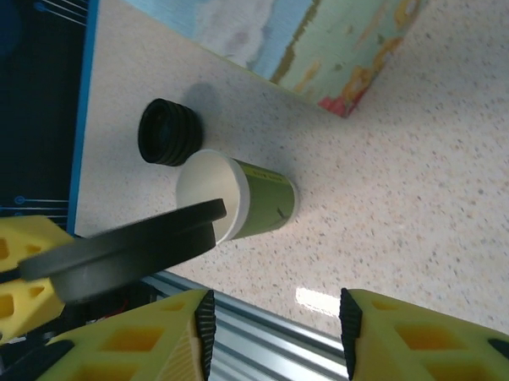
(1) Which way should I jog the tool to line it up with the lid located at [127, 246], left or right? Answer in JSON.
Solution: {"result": "left"}
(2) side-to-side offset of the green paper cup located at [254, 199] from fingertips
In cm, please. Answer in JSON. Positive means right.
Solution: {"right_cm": -1.8}
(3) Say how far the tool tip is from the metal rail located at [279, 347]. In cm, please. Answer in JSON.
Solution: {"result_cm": 31.2}
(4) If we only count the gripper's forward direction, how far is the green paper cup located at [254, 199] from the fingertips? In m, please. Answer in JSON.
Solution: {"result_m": 0.183}
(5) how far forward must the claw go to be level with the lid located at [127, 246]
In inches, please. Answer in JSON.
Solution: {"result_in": 1.1}
